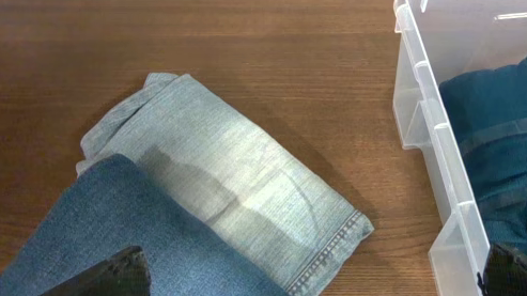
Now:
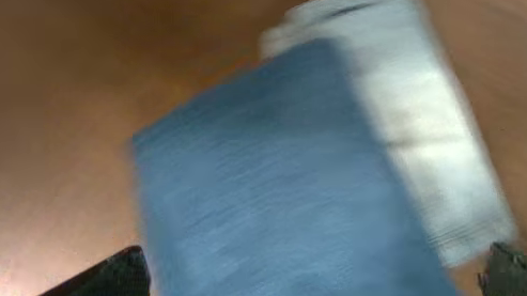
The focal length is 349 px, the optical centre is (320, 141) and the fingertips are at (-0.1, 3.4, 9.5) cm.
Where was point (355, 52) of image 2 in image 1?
[152, 148]
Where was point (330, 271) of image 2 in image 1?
out of view
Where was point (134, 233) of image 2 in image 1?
out of view
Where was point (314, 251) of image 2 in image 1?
out of view
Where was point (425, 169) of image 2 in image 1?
[257, 218]
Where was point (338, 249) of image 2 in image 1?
out of view
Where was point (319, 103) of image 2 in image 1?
[114, 222]
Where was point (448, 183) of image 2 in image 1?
[283, 219]
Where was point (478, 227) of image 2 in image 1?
[329, 239]
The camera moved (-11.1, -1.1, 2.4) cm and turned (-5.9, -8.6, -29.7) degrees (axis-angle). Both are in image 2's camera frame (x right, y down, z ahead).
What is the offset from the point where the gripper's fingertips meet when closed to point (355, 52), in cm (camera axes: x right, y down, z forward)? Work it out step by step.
Match in image 1: (152, 148)
Lens distortion: small
Corrected for the turn = (152, 148) rotated by (5.9, 8.6, 29.7) degrees = (235, 46)
Shift in x = 235 - 355 = -120 px
Pixels from centre = 235 - 320 = -85 px
Depth = (focal length * move right - pixels from centre * move ahead) / shift = (349 * (-11.1) - (-85) * 2.4) / (-120) = (-3873.9 - (-204)) / (-120) = -3669.9 / (-120) = 30.6 cm
Right of the camera = (x - centre x) * depth / focal length = (355 - 320) * 30.6 / 349 = 3.1 cm
Down from the camera = (y - centre y) * depth / focal length = (52 - 141) * 30.6 / 349 = -7.8 cm
Offset = (right, down, depth) - fingertips = (3.1, -7.8, 30.6) - (-0.1, 3.4, 9.5) = (3.2, -11.2, 21.1) cm
Would closing now pinch that exact spot? no
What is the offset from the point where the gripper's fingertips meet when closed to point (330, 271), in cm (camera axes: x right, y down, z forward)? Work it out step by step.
Match in image 1: out of view, so can't triangulate
Depth by eye ~ 21.2 cm
Right of the camera = (x - centre x) * depth / focal length = (330 - 320) * 21.2 / 349 = 0.6 cm
Down from the camera = (y - centre y) * depth / focal length = (271 - 141) * 21.2 / 349 = 7.9 cm
Offset = (right, down, depth) - fingertips = (0.6, 7.9, 21.2) - (-0.1, 3.4, 9.5) = (0.7, 4.5, 11.7) cm
Would closing now pinch that exact spot? no
